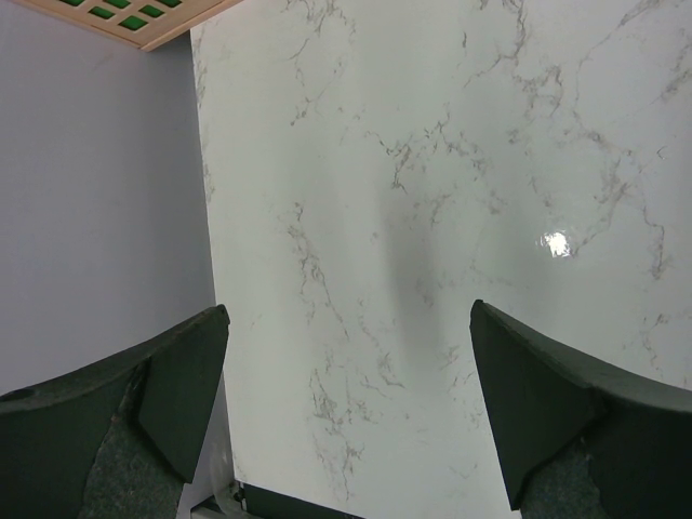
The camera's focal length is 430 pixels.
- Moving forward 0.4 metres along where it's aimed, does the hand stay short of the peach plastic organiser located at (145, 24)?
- no
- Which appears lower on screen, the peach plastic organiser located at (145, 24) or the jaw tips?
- the jaw tips
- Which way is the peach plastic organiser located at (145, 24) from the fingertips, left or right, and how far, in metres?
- left by 0.153 metres
